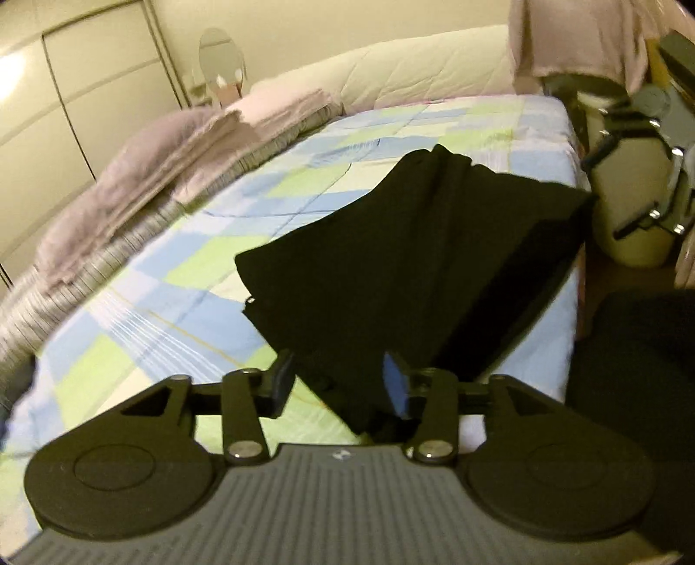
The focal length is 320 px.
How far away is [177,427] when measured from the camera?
0.065 metres

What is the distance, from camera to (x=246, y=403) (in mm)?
82

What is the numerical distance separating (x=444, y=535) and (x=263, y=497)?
3.2 centimetres

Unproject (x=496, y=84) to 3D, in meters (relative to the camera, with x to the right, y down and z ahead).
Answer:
(0.496, -0.684, 0.835)

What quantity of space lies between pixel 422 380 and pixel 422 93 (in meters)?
1.176

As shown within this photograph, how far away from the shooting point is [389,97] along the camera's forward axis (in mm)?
1056

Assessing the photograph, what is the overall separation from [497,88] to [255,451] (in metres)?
1.172

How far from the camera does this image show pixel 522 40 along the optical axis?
66.8 centimetres

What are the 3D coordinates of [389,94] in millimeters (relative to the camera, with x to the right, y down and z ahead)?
(159, -731, 1051)

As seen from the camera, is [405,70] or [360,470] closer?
[360,470]

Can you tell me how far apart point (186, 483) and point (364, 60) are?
1380 millimetres

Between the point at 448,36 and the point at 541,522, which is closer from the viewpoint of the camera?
the point at 541,522

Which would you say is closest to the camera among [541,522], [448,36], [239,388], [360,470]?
[541,522]

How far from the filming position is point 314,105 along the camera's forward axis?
1095 millimetres

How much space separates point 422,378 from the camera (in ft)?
0.326

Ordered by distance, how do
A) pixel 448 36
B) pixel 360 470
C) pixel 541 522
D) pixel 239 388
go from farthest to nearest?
pixel 448 36, pixel 239 388, pixel 360 470, pixel 541 522

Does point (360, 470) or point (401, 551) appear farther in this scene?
point (360, 470)

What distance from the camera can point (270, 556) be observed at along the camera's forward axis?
0.036 meters

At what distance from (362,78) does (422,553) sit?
4.441 feet

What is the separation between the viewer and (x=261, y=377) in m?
0.100

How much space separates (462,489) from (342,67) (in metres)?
1.416

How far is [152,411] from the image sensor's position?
79 millimetres

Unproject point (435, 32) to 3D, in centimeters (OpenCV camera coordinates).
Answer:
(34.4, -100.8, 93.5)
